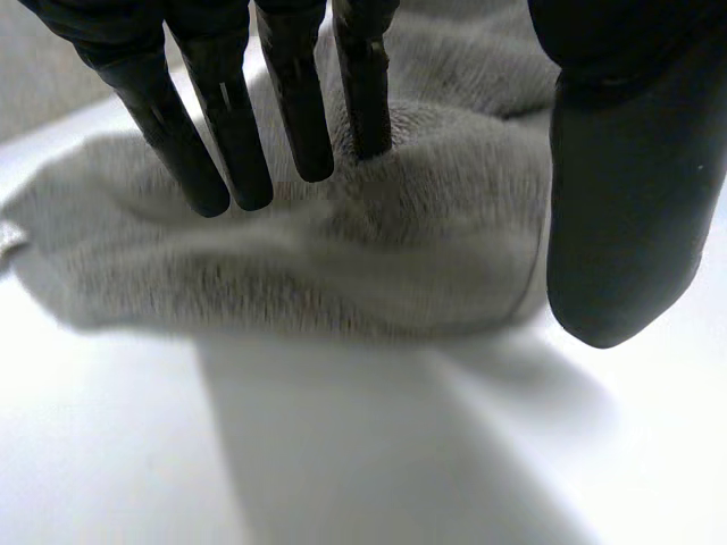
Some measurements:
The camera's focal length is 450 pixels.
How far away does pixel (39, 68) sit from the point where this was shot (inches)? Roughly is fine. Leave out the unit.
23
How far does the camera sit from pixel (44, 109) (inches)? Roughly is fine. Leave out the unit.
24
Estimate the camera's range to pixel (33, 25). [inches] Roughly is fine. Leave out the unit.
22
